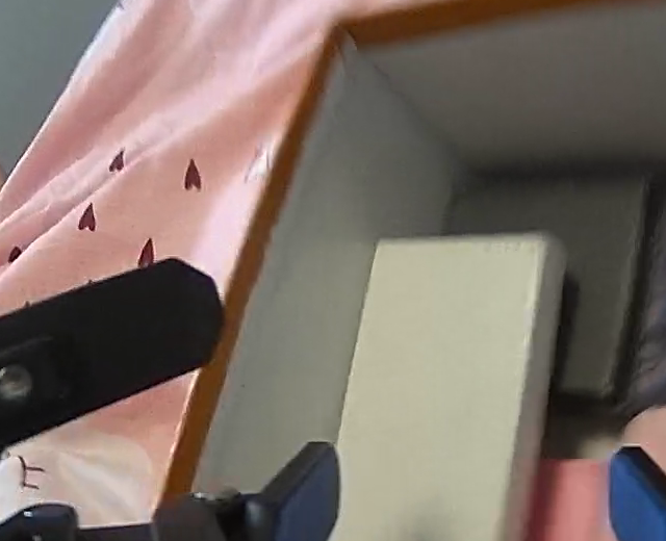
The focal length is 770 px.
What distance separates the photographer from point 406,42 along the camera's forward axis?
0.224 metres

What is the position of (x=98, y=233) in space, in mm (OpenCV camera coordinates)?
(-123, -19, 394)

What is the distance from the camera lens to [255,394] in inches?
8.07

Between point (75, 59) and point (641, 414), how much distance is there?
132.9 cm

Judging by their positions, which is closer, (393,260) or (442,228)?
(393,260)

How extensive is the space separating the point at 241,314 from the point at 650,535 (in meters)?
0.126

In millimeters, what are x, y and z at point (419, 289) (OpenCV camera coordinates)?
(25, 6, 225)

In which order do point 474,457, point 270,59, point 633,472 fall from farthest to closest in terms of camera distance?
point 270,59, point 474,457, point 633,472

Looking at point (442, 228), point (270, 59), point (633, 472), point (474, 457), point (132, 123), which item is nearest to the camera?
point (633, 472)

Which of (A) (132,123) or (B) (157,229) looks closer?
(B) (157,229)

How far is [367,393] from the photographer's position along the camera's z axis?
22.4 centimetres

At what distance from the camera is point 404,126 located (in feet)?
0.829

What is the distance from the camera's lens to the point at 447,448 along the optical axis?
20.0 cm

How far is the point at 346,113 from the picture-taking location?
23.1cm

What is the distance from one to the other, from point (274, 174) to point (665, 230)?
12.0 centimetres

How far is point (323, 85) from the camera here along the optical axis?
0.734 ft

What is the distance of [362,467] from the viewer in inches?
8.48

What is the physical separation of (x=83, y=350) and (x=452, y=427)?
4.95 inches

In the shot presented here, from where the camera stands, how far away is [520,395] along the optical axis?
0.635 ft

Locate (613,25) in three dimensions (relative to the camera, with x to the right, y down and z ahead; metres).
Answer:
(0.071, -0.065, 0.187)

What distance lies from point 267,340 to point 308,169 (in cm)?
5.0

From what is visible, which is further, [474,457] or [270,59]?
[270,59]

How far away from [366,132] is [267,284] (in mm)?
62
